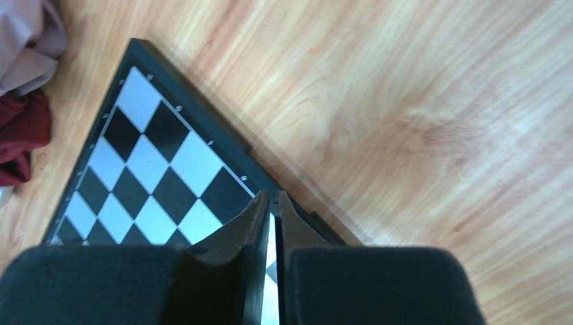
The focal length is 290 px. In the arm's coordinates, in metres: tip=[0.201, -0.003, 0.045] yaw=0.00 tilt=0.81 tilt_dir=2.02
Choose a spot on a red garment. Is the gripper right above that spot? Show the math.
Red garment: at (24, 112)
Where the gripper would land: (298, 184)
Gap right in the image ~ -0.249 m
Gap up in the image ~ 0.046 m
Image right, in the arm's axes = (cos(yaw), sin(yaw)) = (cos(0.00), sin(0.00)) = (1.000, 0.000)
Image up, in the arm's axes = (-sin(yaw), cos(yaw)) = (0.000, 1.000)
Move = gap right * image right + gap up * image up = -0.249 * (1.000, 0.000) + 0.046 * (0.000, 1.000) = (-0.249, 0.046) m
Goal = tip + move = (0.201, -0.003) + (-0.249, 0.046) = (-0.048, 0.043) m
Distance to move = sqrt((-0.249)**2 + 0.046**2) = 0.253 m
Lined up (within 0.02 m)? 0.253 >= 0.02, so no
